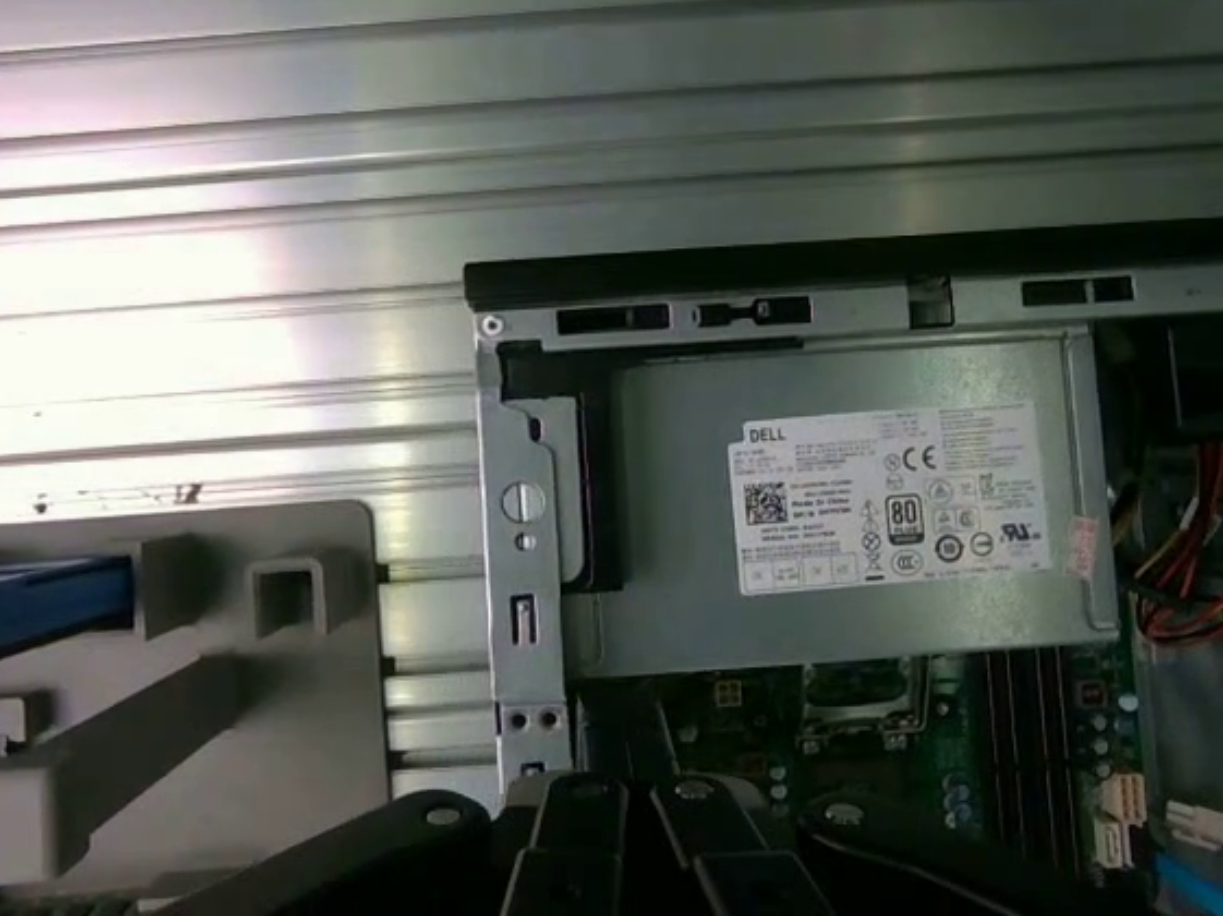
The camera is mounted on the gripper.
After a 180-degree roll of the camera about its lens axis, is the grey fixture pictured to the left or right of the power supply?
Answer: Right
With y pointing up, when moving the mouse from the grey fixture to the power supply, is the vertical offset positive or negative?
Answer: Positive
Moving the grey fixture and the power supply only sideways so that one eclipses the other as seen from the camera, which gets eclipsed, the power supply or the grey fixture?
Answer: The grey fixture
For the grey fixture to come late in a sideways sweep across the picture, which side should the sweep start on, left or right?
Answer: Right
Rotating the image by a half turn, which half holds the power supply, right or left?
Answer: Left
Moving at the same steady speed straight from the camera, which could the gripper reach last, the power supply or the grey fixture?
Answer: The grey fixture
